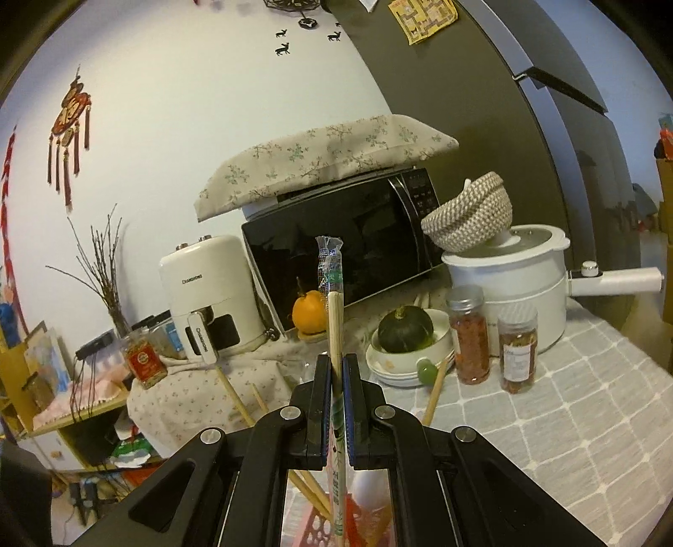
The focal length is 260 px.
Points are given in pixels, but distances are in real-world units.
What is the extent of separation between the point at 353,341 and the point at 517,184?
1.817 ft

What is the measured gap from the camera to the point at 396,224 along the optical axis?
54.7cm

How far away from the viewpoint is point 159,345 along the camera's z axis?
584 mm

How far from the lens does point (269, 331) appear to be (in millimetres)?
631

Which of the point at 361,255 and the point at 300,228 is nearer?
the point at 300,228

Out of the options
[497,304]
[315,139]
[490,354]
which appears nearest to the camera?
[497,304]

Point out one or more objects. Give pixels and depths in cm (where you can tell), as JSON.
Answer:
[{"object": "green squash", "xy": [404, 328], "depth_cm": 41.9}, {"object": "white pot", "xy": [517, 282], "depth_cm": 29.6}, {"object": "white air fryer", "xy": [206, 290], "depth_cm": 53.4}, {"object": "microwave", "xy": [345, 240]}]

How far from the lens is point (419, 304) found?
623 mm

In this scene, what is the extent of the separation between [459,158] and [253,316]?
2.409ft

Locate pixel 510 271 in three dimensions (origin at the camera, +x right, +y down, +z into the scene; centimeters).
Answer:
(23.5, -3.4, 29.7)

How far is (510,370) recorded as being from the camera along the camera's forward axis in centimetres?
28.5

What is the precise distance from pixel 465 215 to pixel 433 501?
0.395 m

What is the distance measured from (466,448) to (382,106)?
1.093 metres

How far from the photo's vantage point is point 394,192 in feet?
1.754

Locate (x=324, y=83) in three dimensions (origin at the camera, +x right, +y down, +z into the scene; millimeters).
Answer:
(-51, -814, 743)

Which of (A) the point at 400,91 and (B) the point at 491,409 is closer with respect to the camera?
(B) the point at 491,409

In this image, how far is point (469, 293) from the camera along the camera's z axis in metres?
0.332

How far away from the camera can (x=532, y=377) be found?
0.904 ft
